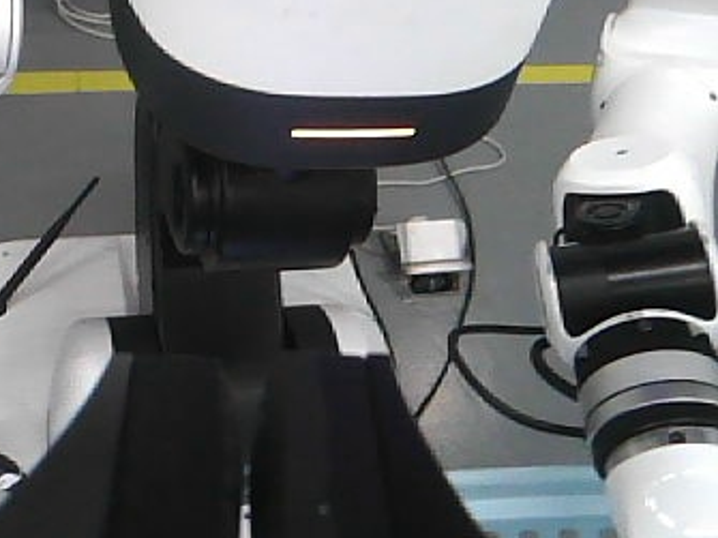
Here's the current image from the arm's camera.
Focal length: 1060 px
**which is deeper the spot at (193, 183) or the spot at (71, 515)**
the spot at (193, 183)

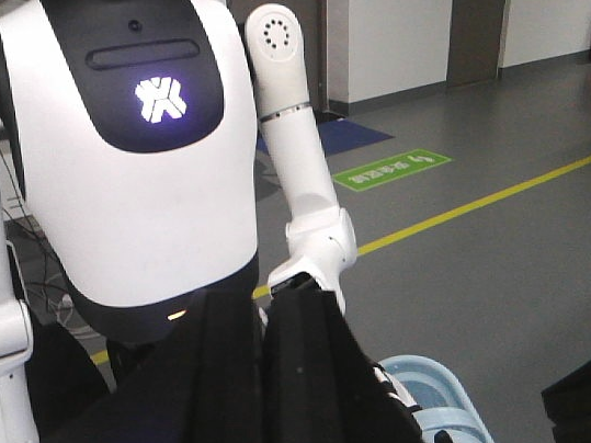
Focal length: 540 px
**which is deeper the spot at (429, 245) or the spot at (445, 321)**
the spot at (429, 245)

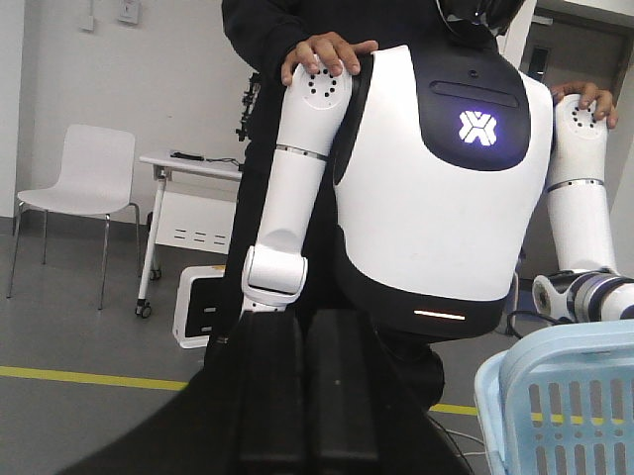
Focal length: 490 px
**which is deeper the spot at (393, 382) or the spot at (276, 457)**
the spot at (393, 382)

